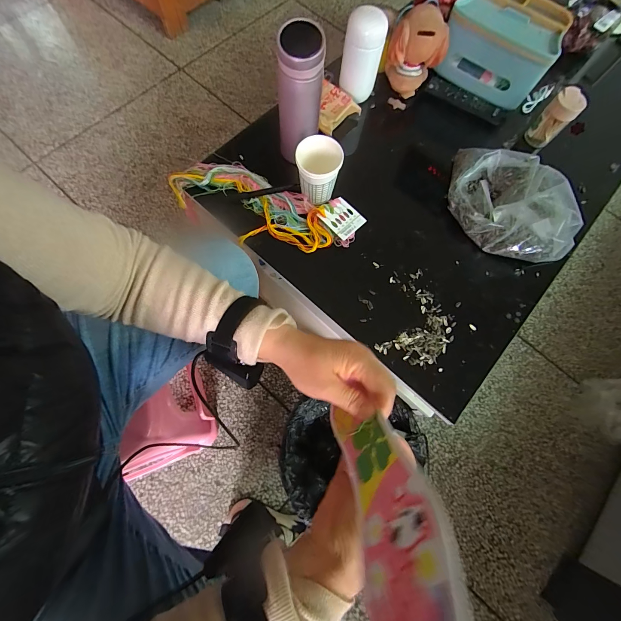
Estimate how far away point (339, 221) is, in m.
0.505
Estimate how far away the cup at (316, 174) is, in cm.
48.2
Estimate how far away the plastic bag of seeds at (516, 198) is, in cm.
49.8
